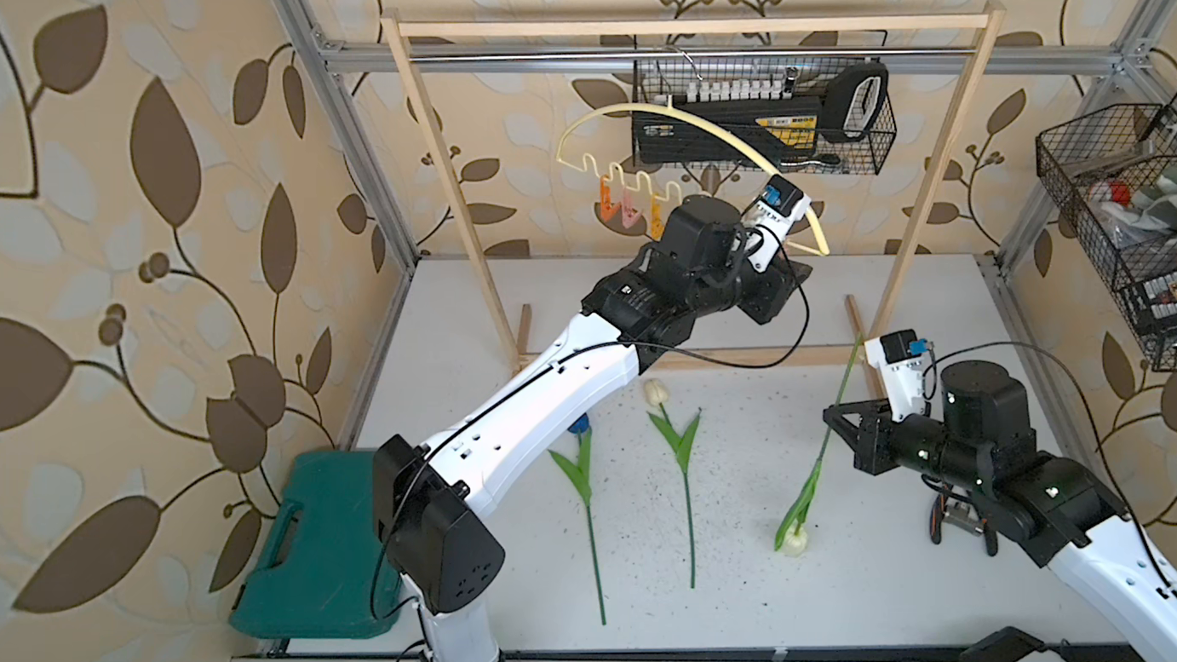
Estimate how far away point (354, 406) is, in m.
1.087
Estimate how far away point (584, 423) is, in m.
0.972
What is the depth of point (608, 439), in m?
0.988
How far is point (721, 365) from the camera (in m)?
0.528
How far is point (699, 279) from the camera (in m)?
0.595
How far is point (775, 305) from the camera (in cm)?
64.8
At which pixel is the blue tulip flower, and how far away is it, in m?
(582, 474), 0.933 m
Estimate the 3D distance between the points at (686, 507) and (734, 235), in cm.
49.4
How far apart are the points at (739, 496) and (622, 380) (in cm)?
47.2
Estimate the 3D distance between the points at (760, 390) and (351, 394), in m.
0.707
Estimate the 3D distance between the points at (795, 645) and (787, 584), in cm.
7.3
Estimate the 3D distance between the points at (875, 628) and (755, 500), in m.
0.225
